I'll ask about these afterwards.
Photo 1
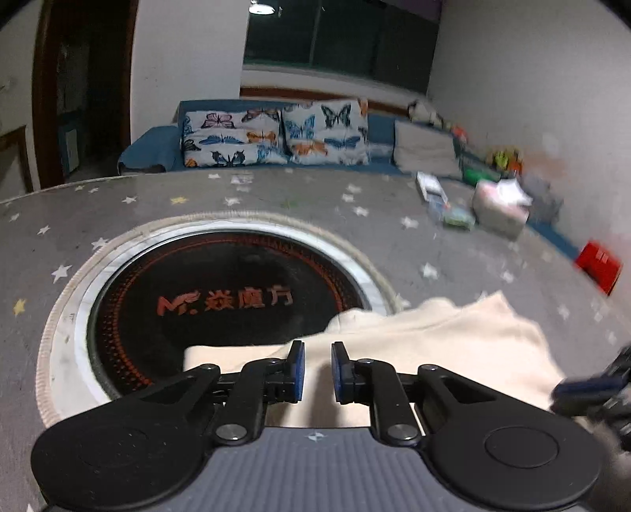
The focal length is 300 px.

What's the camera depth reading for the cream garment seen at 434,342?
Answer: It's 19.2 cm away.
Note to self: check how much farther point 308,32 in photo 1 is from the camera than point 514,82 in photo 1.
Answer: Looks like 37.4 cm.
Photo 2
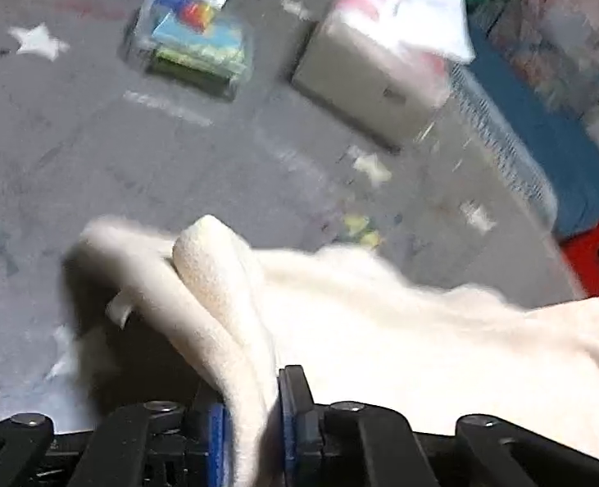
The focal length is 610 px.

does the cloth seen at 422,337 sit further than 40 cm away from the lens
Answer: nope
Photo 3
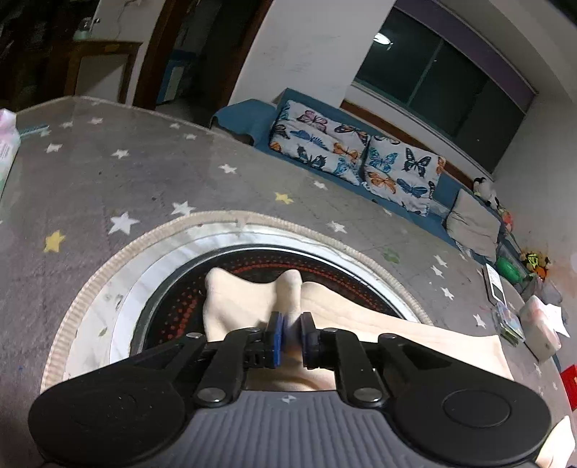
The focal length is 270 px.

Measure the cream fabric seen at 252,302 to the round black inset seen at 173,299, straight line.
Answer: Roughly 5.3 cm.
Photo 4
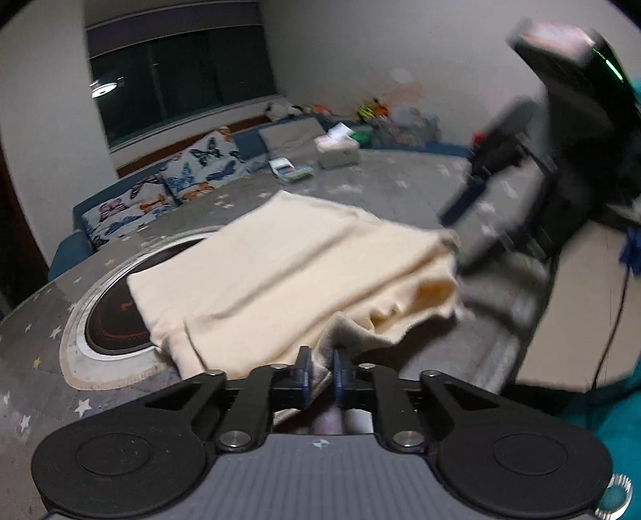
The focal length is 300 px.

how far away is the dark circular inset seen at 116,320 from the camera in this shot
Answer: Close to 29.1 cm.
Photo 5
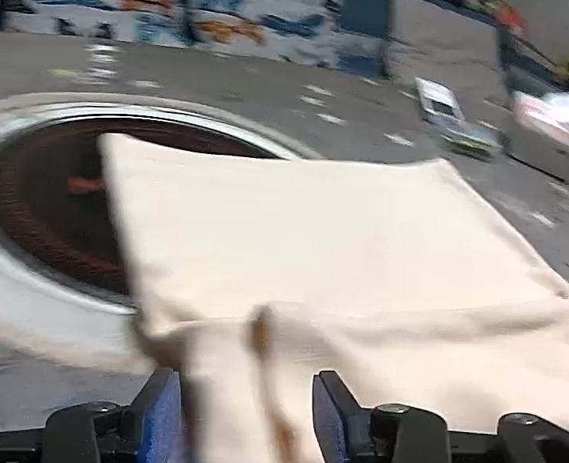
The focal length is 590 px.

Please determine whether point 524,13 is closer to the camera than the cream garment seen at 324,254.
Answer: nope
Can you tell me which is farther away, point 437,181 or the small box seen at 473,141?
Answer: The small box seen at 473,141 sits farther back.
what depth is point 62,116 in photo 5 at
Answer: Its depth is about 42.0 cm.
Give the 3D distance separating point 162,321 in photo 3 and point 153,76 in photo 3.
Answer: About 247.5 cm.
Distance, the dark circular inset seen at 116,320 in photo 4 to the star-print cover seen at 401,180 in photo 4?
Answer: About 47.3 cm, straight-line.
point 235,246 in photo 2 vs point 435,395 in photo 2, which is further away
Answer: Point 435,395 in photo 2, it's more distant.
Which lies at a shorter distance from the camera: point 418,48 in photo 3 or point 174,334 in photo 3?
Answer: Pretty sure it's point 174,334 in photo 3.
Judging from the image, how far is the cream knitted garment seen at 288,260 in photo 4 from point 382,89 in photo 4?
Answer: Best guess: 253.6 cm.
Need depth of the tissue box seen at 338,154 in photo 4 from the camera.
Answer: Roughly 60.1 cm from the viewpoint.
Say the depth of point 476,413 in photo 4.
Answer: Depth: 6.5 cm.
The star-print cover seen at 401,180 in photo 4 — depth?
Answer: The star-print cover seen at 401,180 in photo 4 sits about 47.3 cm away.
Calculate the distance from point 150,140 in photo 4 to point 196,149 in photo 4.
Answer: They're about 71.8 cm apart.
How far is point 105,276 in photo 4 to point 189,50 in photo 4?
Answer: roughly 308.3 cm
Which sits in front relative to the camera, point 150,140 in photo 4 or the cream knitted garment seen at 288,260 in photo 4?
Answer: That would be the cream knitted garment seen at 288,260 in photo 4.
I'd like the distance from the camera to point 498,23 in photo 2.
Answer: Roughly 195.9 cm from the viewpoint.
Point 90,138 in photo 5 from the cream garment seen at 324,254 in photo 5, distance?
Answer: Estimated: 19.2 cm.
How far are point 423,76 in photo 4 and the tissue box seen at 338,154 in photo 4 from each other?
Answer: Just about 194.3 cm.
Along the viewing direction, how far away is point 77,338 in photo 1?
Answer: Roughly 16.5 cm.
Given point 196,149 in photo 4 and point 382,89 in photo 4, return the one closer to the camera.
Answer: Point 196,149 in photo 4 is in front.
